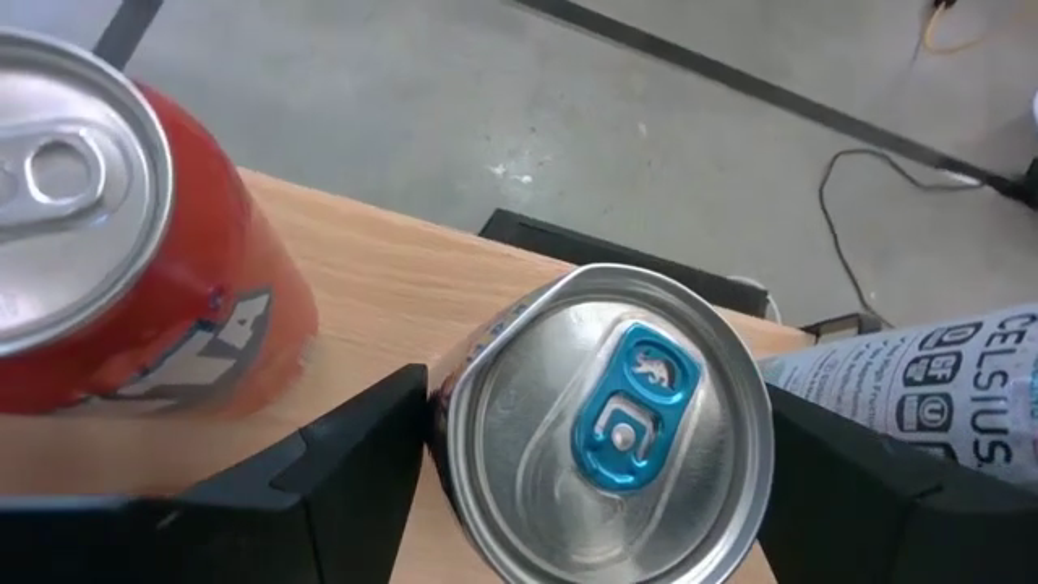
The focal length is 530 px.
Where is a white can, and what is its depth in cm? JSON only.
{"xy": [925, 382], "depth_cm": 9.8}
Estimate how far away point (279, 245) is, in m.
0.14
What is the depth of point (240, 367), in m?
0.13
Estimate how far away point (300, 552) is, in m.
0.06
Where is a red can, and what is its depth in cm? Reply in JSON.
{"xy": [112, 244], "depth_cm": 8.1}
